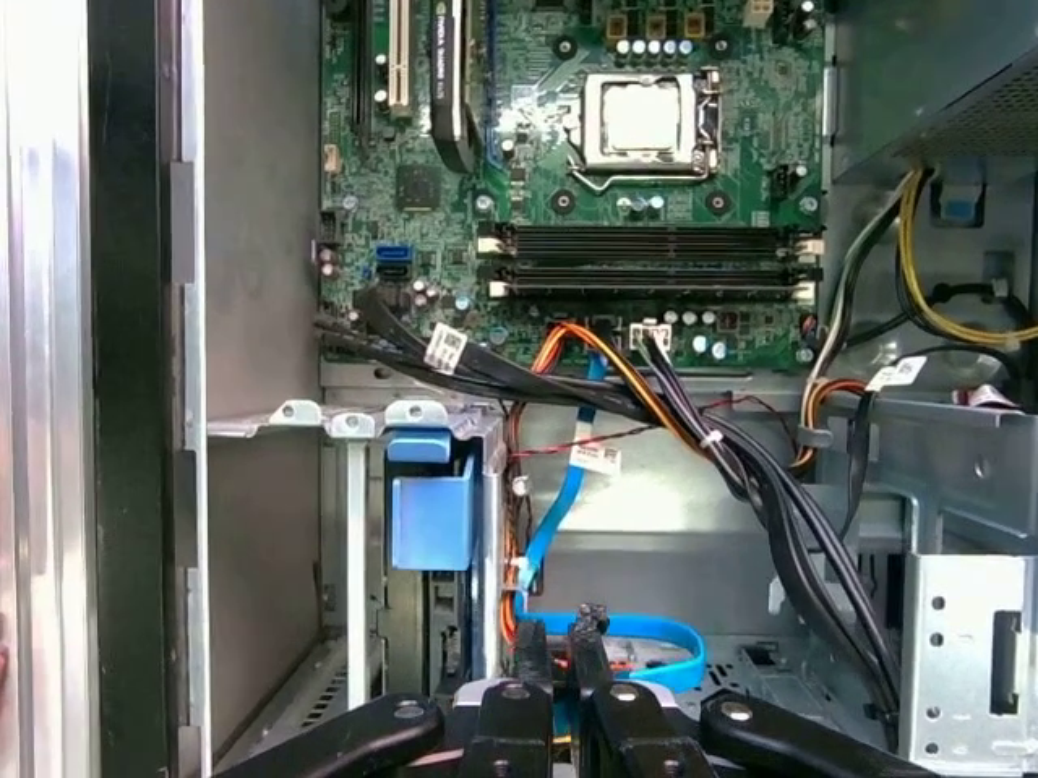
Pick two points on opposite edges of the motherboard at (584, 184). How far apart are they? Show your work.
Actual size ≈ 24.1 cm
Endpoints: (323, 184), (821, 184)
Size in the image = 821 - 323 = 498 px
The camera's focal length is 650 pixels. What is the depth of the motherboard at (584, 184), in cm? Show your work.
Distance from the camera = focal length * actual size / size in the image = 650 * 24.1 / 498 = 31.5 cm
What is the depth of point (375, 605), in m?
0.188
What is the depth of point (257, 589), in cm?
25.4
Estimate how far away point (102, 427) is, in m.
0.164
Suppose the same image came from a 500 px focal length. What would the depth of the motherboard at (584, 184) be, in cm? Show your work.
Distance from the camera = focal length * actual size / size in the image = 500 * 24.1 / 498 = 24.2 cm
